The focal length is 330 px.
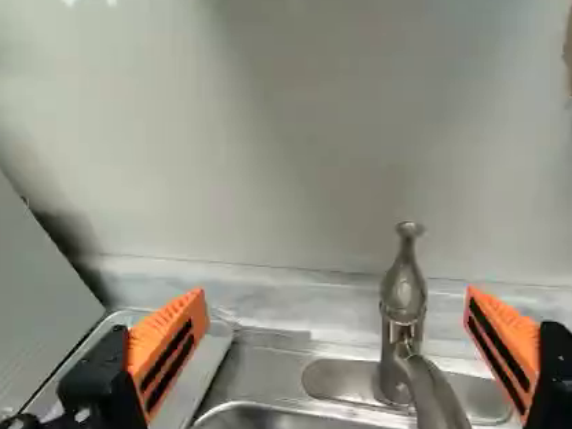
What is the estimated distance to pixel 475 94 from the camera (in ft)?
0.925

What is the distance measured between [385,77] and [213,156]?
0.721 feet

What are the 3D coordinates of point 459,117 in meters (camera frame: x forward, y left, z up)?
(0.297, -0.167, 0.093)

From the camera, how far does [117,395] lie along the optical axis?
0.388ft

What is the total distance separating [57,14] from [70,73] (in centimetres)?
6.0

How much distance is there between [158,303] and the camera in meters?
0.589

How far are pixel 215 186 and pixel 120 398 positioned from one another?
34.0 cm

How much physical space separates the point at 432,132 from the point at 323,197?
14.6cm

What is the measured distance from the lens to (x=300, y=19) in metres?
0.296

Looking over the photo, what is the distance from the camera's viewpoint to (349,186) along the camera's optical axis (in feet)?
1.246

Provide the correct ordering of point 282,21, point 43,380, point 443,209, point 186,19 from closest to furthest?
point 282,21
point 186,19
point 443,209
point 43,380

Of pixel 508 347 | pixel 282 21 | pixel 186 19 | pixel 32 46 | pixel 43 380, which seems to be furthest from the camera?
pixel 43 380

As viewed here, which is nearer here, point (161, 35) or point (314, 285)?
point (161, 35)

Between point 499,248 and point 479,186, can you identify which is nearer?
point 479,186

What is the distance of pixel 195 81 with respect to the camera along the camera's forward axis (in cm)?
36.5

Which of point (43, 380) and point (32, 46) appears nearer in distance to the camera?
point (32, 46)

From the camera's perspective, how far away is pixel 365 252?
43.2cm

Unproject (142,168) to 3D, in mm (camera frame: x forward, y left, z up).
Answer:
(462, 185, 59)

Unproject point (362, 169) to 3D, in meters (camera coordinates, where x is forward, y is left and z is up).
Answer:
(0.363, -0.086, 0.050)

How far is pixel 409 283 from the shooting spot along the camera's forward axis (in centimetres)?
29.7

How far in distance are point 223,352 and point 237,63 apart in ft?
1.271

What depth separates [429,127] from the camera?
0.311 metres

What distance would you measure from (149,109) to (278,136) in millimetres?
154
